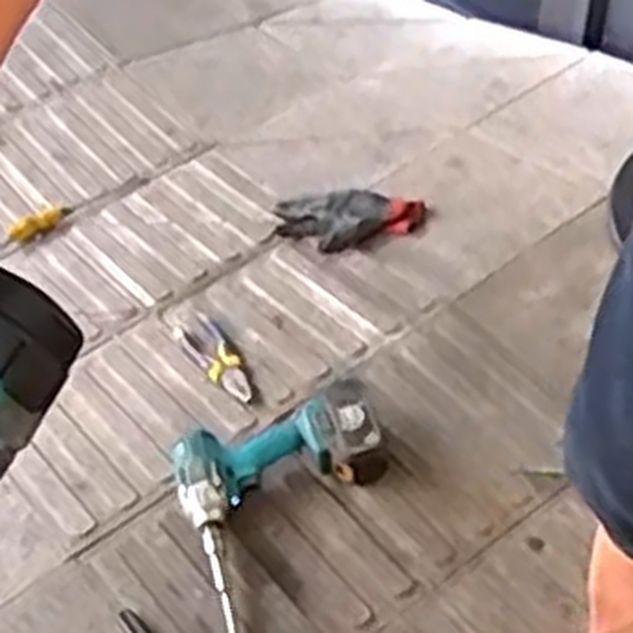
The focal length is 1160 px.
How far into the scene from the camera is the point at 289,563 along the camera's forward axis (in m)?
1.31

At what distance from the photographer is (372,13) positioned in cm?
221.4

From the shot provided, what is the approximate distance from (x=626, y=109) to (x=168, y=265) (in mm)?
715

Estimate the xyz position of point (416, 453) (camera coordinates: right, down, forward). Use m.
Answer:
(0.120, 0.164, 1.378)

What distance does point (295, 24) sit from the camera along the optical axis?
2230 millimetres

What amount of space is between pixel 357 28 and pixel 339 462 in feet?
3.67

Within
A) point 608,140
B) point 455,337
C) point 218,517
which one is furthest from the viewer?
point 608,140

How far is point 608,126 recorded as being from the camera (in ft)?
5.65

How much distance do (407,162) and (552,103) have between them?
0.24 metres

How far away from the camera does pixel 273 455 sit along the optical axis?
1362 millimetres

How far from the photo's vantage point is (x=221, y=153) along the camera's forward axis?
1926 millimetres

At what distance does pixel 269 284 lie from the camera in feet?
5.34

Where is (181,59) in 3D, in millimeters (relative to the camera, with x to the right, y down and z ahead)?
(-247, -468, 2133)

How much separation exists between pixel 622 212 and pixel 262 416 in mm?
571

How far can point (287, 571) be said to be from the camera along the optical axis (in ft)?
4.27

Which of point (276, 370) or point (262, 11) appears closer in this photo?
point (276, 370)

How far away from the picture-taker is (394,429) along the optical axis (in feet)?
4.56

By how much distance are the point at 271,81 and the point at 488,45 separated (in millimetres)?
383

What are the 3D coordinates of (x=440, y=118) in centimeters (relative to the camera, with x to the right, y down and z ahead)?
(19.9, -31.6, 187.3)

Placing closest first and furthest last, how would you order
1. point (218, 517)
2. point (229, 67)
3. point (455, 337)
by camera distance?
point (218, 517)
point (455, 337)
point (229, 67)

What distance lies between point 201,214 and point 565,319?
23.91 inches

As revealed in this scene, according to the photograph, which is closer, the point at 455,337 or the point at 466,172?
the point at 455,337

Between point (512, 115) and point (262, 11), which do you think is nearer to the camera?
point (512, 115)
